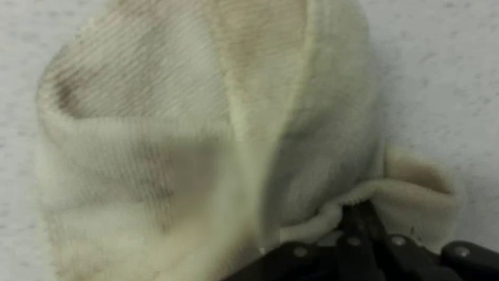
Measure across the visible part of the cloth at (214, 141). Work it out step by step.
True size ≈ 14.1 cm
Edges: (41, 205), (376, 82)
Apparent size = sqrt((376 - 41)^2 + (205 - 82)^2) = 357 px
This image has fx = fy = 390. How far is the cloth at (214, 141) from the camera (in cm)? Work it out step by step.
Depth = focal length * true size / apparent size = 390 * 14.1 / 357 = 15.4 cm
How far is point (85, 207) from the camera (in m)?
0.153
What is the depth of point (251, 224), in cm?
14.8
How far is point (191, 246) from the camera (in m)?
0.158
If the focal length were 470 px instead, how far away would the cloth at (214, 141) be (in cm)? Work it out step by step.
Depth = focal length * true size / apparent size = 470 * 14.1 / 357 = 18.6 cm
